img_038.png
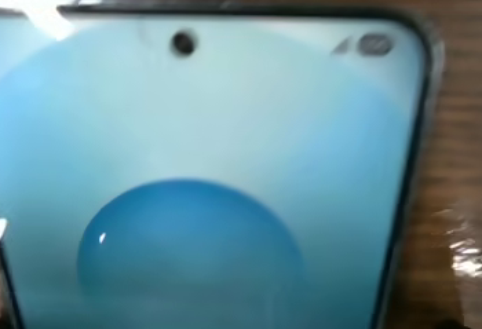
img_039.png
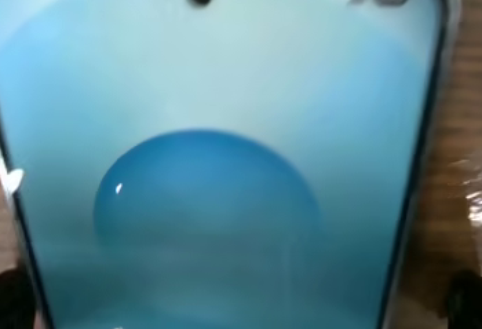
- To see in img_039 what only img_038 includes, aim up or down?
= up
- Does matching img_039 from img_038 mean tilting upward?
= no
